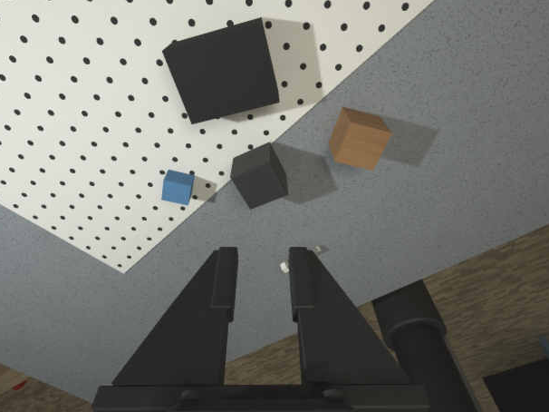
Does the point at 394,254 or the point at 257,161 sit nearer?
the point at 257,161

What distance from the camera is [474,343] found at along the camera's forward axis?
2042 millimetres

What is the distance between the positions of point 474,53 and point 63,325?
605 millimetres

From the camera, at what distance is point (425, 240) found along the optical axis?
405 mm

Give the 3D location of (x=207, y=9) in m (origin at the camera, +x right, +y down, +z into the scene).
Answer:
(-0.052, -0.152, 0.258)

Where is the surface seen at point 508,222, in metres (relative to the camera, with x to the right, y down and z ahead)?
(0.274, 0.020, 0.392)

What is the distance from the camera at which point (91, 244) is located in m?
0.40

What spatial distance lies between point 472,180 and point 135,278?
1.371 feet

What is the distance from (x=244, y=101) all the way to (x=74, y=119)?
0.16m

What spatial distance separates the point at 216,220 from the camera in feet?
1.25

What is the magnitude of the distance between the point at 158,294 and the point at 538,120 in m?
0.47

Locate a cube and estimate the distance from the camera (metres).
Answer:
(259,176), 0.300 metres

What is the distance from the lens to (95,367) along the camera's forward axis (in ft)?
1.83

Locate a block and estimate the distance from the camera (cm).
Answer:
(223, 71), 25.5 cm

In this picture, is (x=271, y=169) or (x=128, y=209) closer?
(x=271, y=169)

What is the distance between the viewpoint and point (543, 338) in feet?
6.52

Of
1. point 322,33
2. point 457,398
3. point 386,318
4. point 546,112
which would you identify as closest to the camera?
point 322,33

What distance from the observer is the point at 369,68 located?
288 mm

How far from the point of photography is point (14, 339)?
0.51 m
